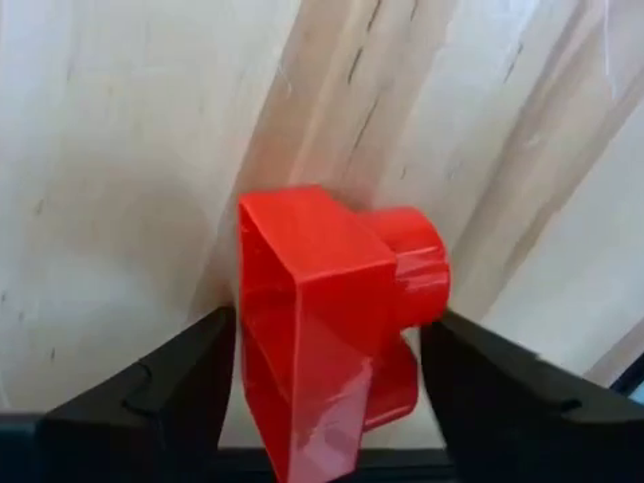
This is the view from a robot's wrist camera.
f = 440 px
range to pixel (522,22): 92 mm.
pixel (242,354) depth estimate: 104 mm.
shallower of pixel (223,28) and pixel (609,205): Pixel (223,28).
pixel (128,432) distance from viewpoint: 50 mm.
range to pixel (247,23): 75 mm.
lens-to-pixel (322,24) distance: 79 mm.
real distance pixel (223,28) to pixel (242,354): 71 mm.
